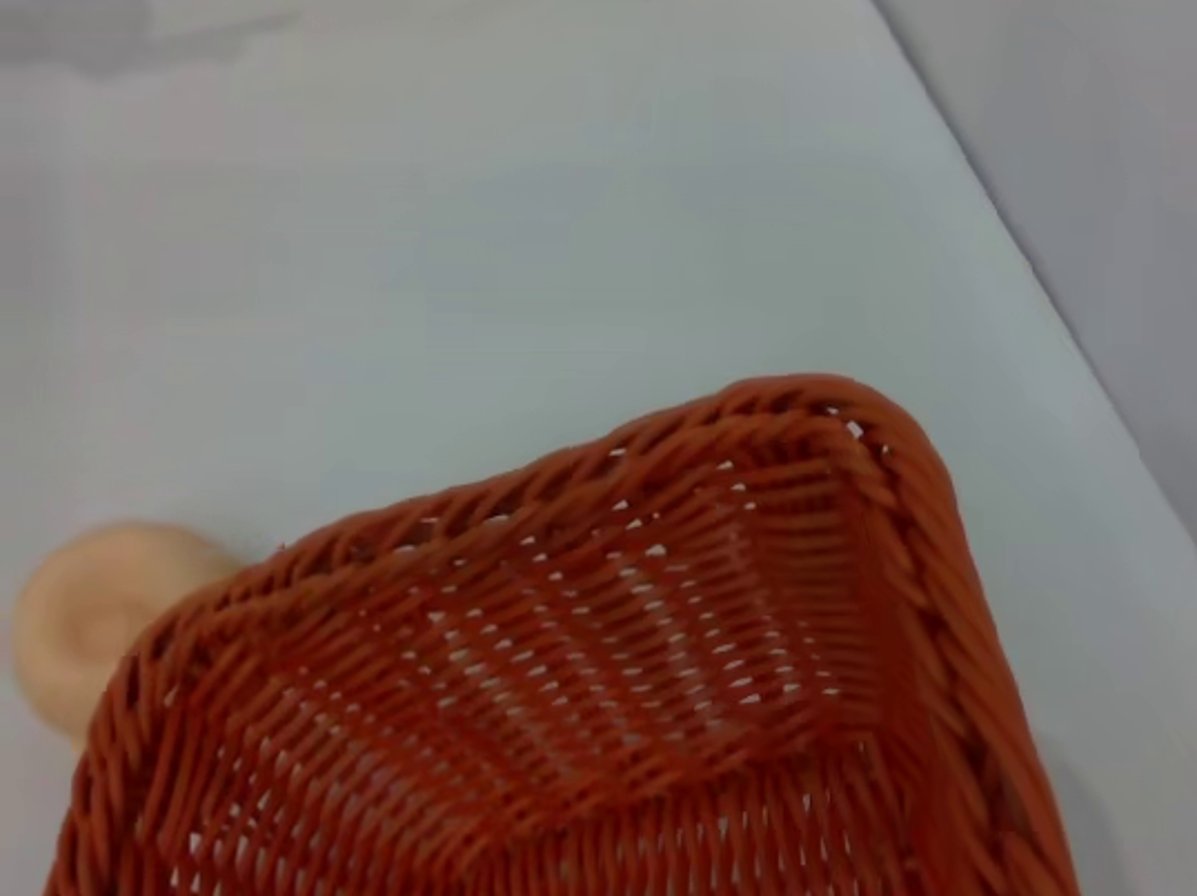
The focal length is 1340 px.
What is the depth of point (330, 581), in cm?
29.0
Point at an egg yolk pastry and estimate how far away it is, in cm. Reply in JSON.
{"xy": [87, 612], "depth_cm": 34.2}
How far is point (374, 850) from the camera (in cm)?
33.1
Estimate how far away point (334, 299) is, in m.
0.45
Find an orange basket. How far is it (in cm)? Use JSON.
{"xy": [599, 759], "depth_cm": 34.4}
